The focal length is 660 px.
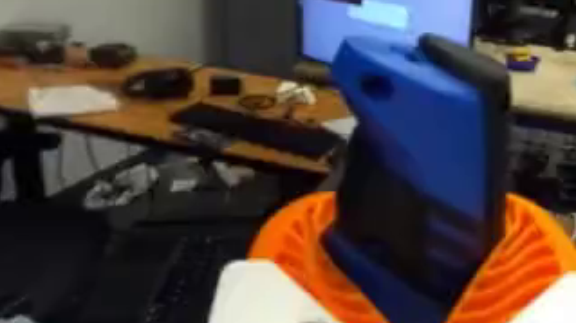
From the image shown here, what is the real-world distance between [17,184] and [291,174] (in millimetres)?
1038

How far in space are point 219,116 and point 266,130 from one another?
0.537 feet

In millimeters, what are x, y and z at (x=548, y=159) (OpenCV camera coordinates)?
(1261, -9, 3065)

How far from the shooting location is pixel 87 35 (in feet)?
9.854

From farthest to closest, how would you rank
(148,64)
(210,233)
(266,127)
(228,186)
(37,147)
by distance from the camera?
(228,186)
(148,64)
(37,147)
(266,127)
(210,233)

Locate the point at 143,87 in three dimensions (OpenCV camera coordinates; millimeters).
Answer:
(-422, -222, 2071)

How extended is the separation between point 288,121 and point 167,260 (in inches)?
35.61

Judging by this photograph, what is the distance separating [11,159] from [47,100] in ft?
0.908

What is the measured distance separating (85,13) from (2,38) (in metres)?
0.556

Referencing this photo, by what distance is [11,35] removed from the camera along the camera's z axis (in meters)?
2.481

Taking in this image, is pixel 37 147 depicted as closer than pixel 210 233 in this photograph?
No

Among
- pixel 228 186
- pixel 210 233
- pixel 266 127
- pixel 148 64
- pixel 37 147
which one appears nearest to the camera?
pixel 210 233

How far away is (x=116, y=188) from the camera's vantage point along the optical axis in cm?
329.2

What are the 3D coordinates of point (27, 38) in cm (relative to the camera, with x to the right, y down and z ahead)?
(-88.0, -42.4, 245.1)

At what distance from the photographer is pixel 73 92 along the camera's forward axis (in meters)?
2.059

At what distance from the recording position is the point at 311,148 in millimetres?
1702

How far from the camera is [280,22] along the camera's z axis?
3.571 meters

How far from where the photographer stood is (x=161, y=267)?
1.017m

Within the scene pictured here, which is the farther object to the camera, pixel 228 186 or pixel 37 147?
pixel 228 186

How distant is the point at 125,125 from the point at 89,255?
35.1 cm

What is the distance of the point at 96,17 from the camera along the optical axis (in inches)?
120.07

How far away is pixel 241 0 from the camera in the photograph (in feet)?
11.934

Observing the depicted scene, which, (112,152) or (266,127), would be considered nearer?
(266,127)
